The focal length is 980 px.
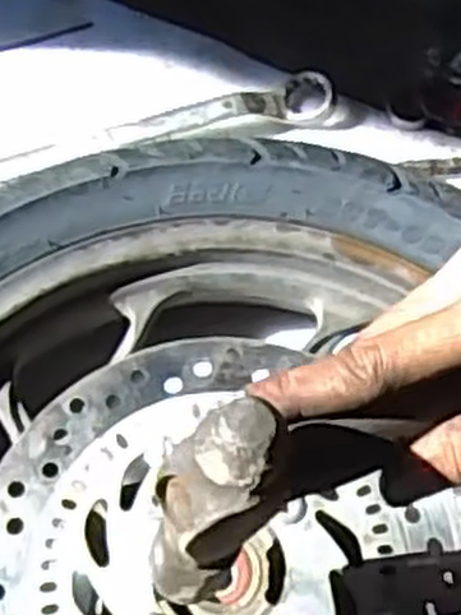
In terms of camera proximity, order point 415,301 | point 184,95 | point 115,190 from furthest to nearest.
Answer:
1. point 184,95
2. point 115,190
3. point 415,301

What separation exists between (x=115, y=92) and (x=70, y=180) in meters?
0.154

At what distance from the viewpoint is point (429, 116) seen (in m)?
0.669

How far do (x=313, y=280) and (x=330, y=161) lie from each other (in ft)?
0.220

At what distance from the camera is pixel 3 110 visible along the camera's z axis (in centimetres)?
65.7

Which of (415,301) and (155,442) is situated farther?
(155,442)

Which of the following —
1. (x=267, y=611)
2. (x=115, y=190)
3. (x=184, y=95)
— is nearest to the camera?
(x=267, y=611)

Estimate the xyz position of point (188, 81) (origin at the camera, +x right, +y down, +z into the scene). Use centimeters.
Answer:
(-2.9, -15.6, 66.9)

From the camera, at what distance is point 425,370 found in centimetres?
30.5

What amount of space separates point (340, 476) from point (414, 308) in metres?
0.065

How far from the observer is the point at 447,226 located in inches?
20.15

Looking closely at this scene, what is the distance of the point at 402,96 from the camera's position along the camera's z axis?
67.7 centimetres

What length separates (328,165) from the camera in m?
0.534

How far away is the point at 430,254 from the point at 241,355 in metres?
0.120

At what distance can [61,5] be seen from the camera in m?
0.696

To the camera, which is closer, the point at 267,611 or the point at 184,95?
the point at 267,611

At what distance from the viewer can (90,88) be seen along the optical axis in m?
0.665

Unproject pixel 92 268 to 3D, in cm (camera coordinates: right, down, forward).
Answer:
(-7.3, -2.1, 52.1)

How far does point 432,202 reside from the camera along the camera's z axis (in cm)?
51.6

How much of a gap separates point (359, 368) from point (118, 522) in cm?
17.4

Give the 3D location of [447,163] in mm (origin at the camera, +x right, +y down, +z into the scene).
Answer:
(145, -96, 646)

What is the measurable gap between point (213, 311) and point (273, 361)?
10.7 cm
